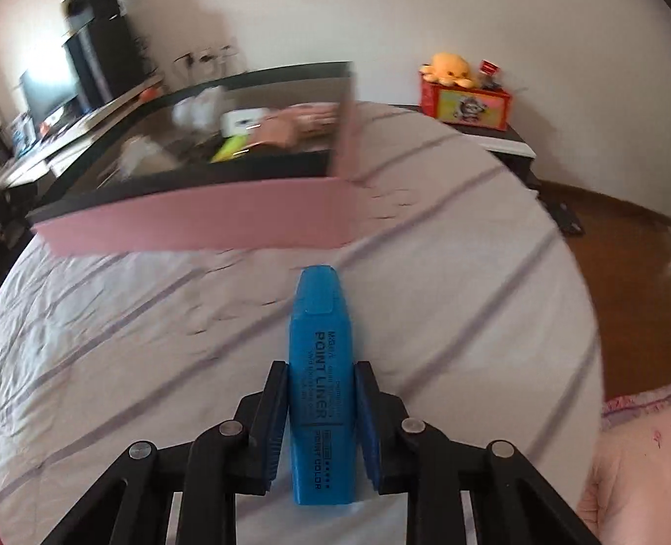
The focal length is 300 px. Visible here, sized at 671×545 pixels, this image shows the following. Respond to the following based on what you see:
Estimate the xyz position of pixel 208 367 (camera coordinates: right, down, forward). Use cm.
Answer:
(-5.9, 4.4, 12.8)

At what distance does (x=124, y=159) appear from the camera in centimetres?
18.8

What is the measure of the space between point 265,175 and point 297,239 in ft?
0.14

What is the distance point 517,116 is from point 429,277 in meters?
1.44

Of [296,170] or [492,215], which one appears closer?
[296,170]

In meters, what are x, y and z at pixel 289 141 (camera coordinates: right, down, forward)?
(-0.028, -0.084, 0.180)

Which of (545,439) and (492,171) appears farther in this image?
(492,171)

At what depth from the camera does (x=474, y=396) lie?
0.354 feet

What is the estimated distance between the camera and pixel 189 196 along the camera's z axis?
0.15 metres

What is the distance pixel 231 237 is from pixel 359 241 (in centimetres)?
7.5

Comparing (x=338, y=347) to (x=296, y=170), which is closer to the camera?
(x=338, y=347)

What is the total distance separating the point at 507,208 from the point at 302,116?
0.18 m

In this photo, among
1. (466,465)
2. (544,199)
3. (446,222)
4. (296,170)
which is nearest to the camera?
(466,465)

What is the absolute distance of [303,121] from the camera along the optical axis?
235 mm

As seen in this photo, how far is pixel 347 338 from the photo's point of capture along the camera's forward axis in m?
0.11

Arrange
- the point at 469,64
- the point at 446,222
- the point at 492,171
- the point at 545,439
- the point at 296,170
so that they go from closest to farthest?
the point at 545,439, the point at 296,170, the point at 446,222, the point at 492,171, the point at 469,64

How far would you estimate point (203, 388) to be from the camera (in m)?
0.12

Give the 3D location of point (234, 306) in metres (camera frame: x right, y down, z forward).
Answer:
(-0.052, 0.017, 0.149)

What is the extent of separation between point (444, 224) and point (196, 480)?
17.4 cm

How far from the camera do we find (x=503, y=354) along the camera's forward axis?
118 mm

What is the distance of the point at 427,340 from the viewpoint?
127 mm

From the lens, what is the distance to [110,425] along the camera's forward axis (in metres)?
0.11

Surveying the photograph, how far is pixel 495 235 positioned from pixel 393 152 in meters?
0.11
